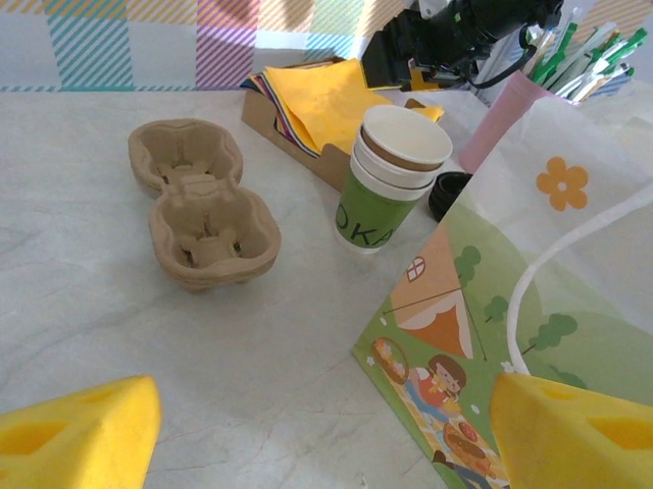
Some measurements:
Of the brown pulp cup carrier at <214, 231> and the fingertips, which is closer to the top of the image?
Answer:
the brown pulp cup carrier at <214, 231>
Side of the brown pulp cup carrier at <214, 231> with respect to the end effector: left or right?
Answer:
left
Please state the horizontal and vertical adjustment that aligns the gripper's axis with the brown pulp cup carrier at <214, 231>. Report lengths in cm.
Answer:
10 left, 9 down
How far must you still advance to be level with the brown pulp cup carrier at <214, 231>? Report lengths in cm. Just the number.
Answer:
29
